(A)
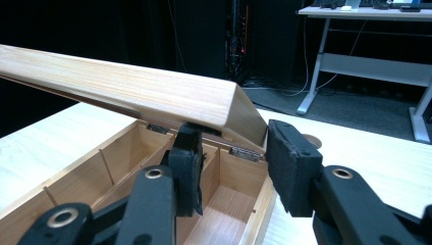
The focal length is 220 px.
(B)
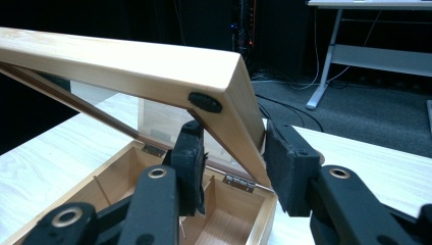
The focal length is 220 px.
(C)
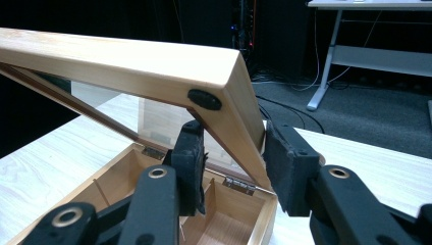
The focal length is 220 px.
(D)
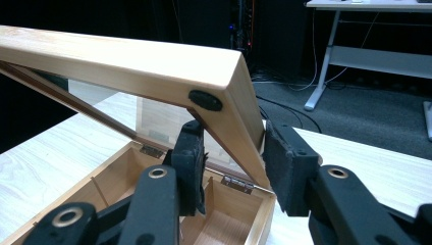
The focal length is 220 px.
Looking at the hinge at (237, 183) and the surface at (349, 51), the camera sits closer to the hinge at (237, 183).
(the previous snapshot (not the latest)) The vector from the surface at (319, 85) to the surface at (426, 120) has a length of 2.6ft.
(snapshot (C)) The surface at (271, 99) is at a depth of 6.2ft.
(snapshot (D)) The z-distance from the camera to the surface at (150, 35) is 5.0ft.
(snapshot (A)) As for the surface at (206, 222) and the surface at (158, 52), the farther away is the surface at (158, 52).
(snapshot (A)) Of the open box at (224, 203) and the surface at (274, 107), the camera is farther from the surface at (274, 107).
